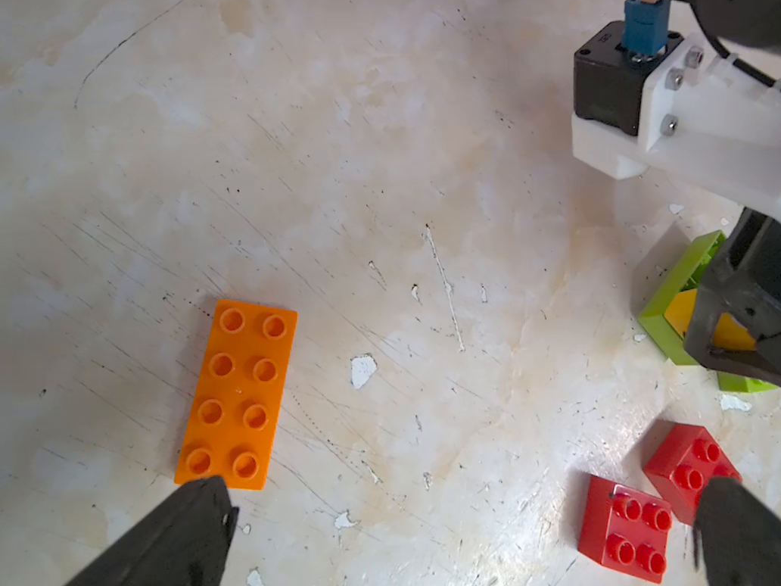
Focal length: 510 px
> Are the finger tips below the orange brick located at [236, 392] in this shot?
Yes.
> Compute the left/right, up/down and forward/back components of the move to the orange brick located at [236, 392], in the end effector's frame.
8.4 centimeters to the left, then 5.5 centimeters down, then 8.4 centimeters forward.
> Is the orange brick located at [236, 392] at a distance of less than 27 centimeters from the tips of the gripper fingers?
Yes.
